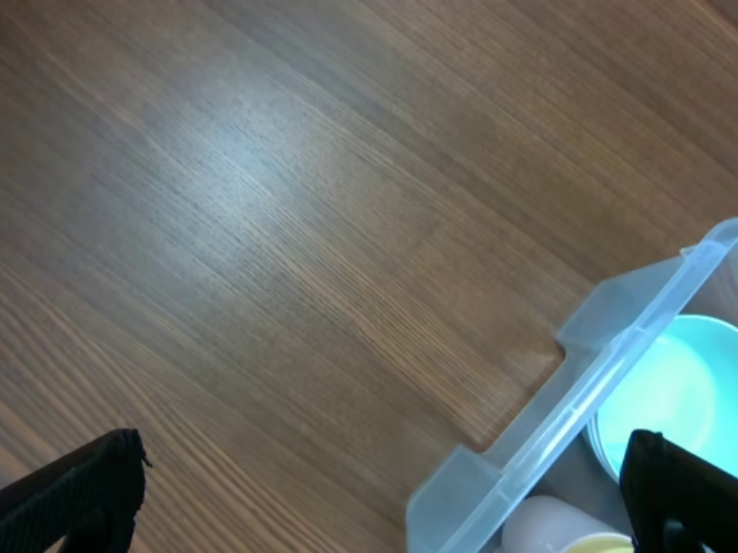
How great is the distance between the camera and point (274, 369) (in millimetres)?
354

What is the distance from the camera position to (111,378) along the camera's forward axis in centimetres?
35.0

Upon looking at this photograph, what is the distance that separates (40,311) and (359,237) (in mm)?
227

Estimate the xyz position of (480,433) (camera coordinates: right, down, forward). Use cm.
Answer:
(8.0, 11.3, 35.5)

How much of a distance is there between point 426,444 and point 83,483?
30.1 cm

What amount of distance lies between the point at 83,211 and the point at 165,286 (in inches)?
3.10

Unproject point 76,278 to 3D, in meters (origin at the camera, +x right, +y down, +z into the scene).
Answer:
(-0.204, 0.002, 0.354)

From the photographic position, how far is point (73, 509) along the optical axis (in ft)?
0.25

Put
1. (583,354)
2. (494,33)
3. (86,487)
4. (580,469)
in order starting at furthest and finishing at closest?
1. (494,33)
2. (580,469)
3. (583,354)
4. (86,487)

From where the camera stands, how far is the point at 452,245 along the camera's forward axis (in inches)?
14.35

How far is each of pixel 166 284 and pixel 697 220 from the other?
0.40m

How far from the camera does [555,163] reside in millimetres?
371

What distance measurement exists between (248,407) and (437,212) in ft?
0.64

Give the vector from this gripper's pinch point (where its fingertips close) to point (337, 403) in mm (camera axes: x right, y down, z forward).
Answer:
(-24, 56, 258)

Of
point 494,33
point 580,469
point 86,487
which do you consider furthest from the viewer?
point 494,33

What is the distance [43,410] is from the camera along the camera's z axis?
34.7cm

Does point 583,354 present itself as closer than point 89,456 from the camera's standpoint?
No

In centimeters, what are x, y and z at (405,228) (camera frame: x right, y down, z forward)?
(2.7, -3.5, 36.4)

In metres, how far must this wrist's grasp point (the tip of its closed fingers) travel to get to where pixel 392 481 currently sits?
0.28

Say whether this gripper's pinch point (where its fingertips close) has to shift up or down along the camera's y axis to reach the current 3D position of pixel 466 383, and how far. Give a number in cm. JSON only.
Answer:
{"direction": "down", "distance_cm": 4.3}

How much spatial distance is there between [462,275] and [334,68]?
0.18 m

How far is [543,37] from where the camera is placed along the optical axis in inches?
14.88

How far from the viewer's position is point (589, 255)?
1.205 ft

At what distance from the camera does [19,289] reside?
352 millimetres

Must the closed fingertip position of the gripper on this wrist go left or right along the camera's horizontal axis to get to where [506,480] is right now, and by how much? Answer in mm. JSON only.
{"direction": "right", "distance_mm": 61}

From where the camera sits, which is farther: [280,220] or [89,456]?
[280,220]
